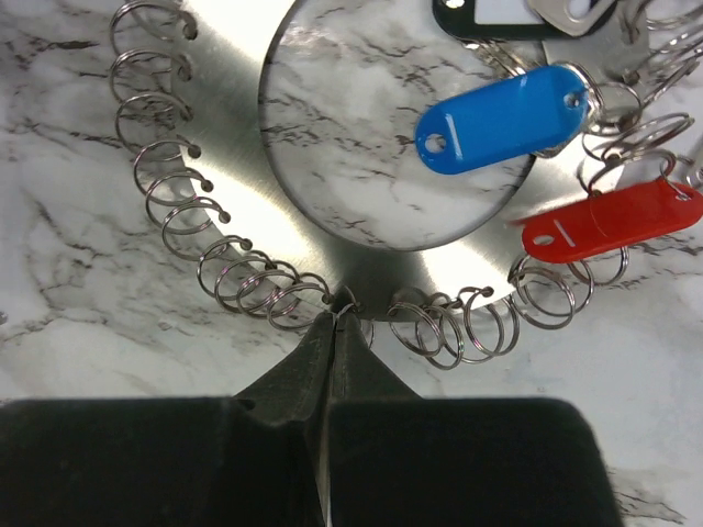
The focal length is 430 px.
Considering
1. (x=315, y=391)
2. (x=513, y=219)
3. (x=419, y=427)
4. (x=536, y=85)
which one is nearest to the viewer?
(x=419, y=427)

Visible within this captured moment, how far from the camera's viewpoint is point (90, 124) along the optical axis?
140 mm

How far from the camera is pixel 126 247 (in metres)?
0.15

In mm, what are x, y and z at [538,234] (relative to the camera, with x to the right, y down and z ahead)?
(57, -10, 134)

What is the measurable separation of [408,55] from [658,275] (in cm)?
11.1

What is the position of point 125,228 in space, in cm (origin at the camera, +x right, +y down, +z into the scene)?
(-8.1, -1.3, 15.3)

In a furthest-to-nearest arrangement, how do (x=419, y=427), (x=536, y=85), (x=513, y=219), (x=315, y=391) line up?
1. (x=513, y=219)
2. (x=536, y=85)
3. (x=315, y=391)
4. (x=419, y=427)

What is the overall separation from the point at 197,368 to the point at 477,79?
0.15m

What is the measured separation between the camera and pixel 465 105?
0.12 meters

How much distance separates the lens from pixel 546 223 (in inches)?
5.31

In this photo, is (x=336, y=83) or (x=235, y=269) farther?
(x=235, y=269)

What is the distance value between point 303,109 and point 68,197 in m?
0.09

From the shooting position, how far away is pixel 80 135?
141 mm

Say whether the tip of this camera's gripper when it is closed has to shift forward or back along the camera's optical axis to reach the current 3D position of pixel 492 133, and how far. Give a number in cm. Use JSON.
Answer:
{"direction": "back", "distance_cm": 2.4}

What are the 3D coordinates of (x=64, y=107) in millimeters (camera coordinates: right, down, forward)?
(-94, -52, 138)

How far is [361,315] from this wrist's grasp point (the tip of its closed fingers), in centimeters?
1.2

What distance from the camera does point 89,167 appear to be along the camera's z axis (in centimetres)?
14.5

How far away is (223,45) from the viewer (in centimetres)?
12.7

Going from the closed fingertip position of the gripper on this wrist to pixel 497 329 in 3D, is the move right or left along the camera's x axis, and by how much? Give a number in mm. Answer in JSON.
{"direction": "right", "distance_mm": 58}

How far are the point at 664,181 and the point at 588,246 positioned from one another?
0.104ft

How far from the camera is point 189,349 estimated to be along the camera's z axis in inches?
6.68

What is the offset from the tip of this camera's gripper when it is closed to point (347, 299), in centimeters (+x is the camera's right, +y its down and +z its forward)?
(0.4, -0.8, 0.6)

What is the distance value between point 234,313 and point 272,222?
4.0cm

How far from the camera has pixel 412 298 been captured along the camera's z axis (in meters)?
0.15

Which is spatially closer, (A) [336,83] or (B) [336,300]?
(A) [336,83]

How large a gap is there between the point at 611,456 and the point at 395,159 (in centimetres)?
15.0
